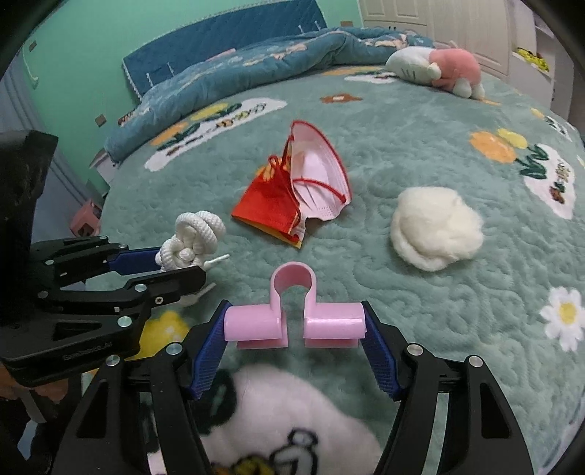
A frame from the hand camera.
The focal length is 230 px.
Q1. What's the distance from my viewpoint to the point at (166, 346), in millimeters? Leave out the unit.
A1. 72

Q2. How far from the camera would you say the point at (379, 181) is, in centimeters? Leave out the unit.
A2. 19.6

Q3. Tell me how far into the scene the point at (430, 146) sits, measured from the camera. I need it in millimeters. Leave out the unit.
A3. 220

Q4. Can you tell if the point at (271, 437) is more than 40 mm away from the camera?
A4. Yes

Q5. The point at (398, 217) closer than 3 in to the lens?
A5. No

